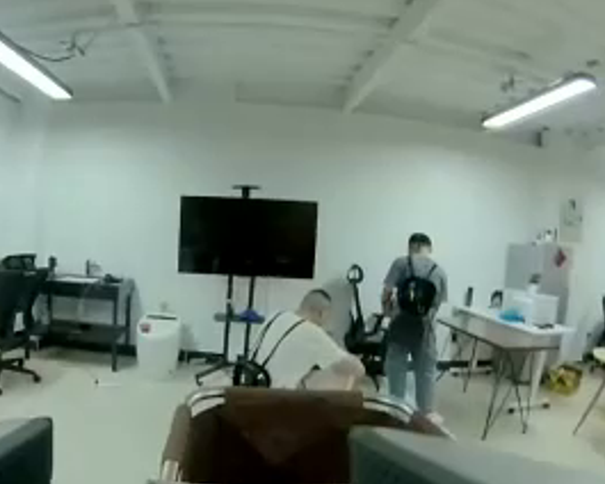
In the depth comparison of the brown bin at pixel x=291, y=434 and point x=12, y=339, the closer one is the brown bin at pixel x=291, y=434.
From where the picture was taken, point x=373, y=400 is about 2.1 feet away.
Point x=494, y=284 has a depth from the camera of 12.3 feet.
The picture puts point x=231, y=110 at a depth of 10.7 feet.
